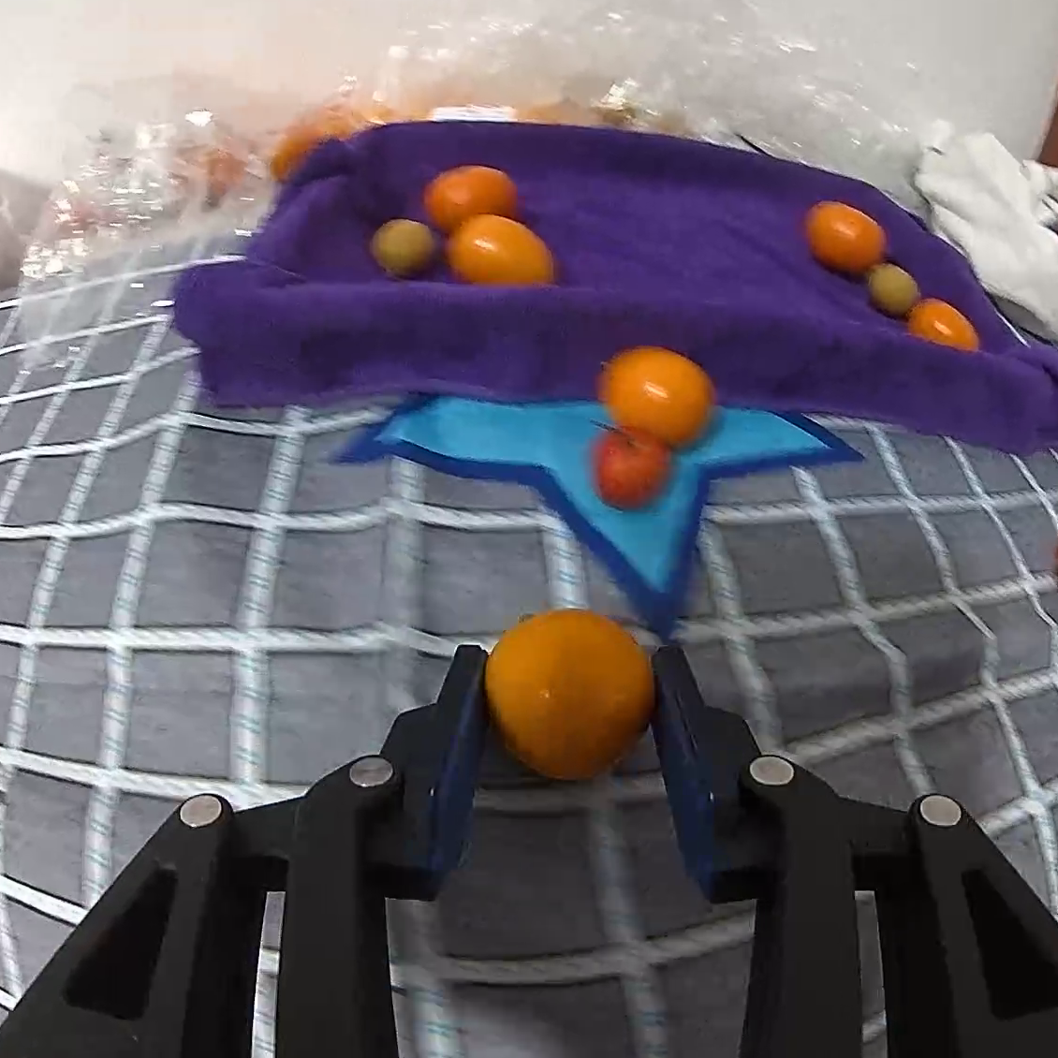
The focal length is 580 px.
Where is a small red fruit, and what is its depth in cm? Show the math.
Position in the image: (630, 466)
Endpoints: (592, 463), (666, 481)
Size in pixels = √((666 − 592)² + (481 − 463)²) = 76 px
Physical size ≈ 2.1 cm
Distance = focal length × physical size ÷ size in pixels = 580 × 2.1 ÷ 76 = 16.0 cm
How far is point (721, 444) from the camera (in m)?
0.187
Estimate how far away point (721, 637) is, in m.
0.143
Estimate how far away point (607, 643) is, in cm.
10.6
